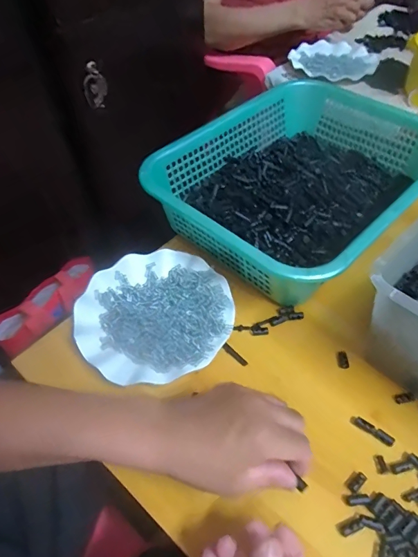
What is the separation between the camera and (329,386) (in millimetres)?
438

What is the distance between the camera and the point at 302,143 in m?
0.69

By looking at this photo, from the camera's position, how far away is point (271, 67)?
0.94 m

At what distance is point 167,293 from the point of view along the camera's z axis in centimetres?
49.6

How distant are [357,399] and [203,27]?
0.86m

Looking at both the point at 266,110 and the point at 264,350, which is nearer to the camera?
the point at 264,350

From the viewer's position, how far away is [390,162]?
646mm

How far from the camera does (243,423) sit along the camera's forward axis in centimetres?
31.0

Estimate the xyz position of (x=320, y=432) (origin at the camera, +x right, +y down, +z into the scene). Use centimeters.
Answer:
(11.1, 15.4, 40.4)

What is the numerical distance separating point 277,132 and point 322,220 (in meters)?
0.25

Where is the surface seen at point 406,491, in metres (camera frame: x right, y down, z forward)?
(0.179, 0.194, 0.367)

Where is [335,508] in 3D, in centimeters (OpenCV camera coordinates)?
(11.4, 20.7, 36.2)

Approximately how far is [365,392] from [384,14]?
45.48 inches

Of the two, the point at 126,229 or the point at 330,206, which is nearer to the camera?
the point at 330,206

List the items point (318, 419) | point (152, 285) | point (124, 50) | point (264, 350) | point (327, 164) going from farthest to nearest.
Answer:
point (124, 50) > point (327, 164) > point (152, 285) > point (264, 350) > point (318, 419)

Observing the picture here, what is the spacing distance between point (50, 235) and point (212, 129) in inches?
19.48

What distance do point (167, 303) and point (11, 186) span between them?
478 mm

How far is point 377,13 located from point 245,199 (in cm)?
96.1

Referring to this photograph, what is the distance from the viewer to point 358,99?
2.103 feet

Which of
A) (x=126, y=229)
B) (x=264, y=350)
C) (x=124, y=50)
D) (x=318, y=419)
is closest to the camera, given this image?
(x=318, y=419)

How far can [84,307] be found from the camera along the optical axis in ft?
1.60

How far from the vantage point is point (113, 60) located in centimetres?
74.0
